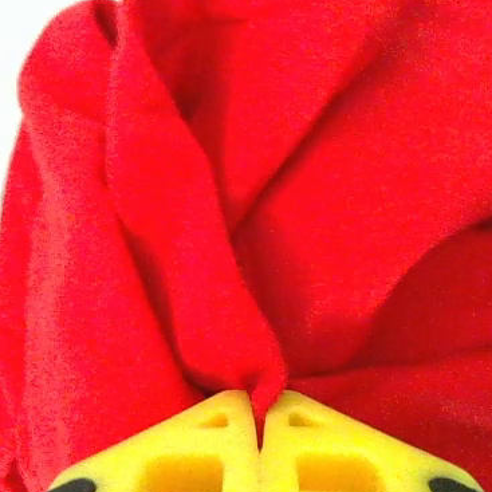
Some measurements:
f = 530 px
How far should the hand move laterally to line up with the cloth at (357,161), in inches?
Right 0.9 in.
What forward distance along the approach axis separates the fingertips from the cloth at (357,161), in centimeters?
4.5 cm.
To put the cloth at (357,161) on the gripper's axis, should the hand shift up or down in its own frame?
Up.
